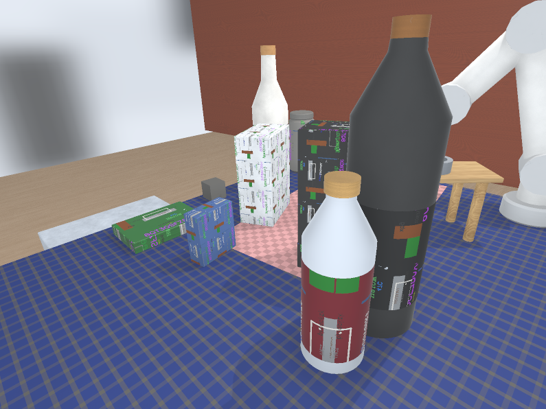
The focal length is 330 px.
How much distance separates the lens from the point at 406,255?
314mm

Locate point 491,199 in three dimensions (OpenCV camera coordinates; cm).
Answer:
(45.0, -1.1, 67.5)

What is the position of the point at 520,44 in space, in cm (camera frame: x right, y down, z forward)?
(37.2, -24.1, 49.2)

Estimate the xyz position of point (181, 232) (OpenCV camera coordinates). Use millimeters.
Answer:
(-161, 49, 576)

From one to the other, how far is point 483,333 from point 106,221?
70.91 inches

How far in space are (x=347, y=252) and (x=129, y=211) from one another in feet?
6.018

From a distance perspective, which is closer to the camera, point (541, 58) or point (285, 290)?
point (285, 290)

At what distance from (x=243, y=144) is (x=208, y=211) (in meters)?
0.138

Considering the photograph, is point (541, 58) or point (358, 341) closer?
point (358, 341)

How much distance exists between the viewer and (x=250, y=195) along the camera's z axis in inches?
22.90

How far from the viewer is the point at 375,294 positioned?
33.6 centimetres

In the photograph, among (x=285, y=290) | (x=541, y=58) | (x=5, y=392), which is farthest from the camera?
(x=541, y=58)

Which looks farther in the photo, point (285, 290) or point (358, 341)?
point (285, 290)

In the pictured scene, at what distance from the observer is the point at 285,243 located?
1.774 ft

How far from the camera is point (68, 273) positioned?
48.5 cm

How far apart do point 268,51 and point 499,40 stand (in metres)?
0.386

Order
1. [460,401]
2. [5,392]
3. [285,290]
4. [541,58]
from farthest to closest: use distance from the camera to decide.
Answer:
[541,58] > [285,290] > [5,392] > [460,401]

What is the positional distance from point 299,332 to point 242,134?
33.0 centimetres

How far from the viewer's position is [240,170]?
56.8 cm

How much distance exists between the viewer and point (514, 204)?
0.577 m

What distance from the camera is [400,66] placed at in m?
0.266

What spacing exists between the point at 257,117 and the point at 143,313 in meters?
0.432

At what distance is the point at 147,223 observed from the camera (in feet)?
1.897
